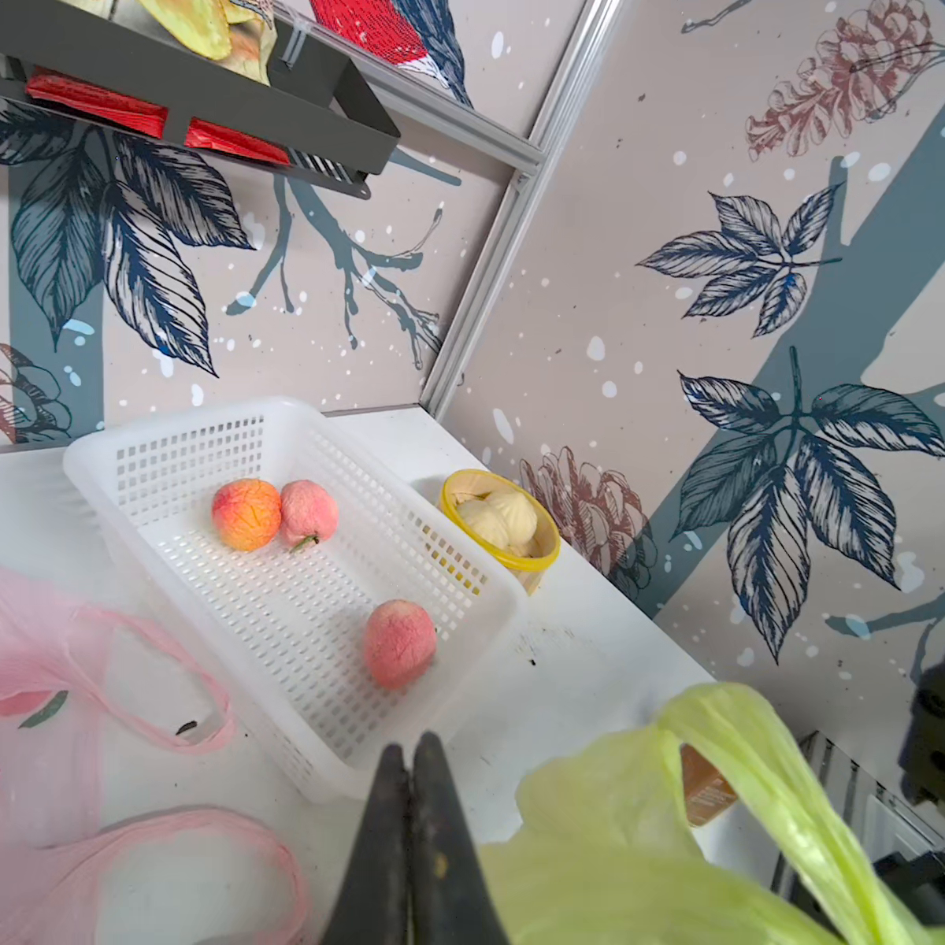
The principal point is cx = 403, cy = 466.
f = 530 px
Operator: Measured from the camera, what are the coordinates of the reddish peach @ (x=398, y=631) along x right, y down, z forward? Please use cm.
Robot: -0.3, 13.6, 45.3
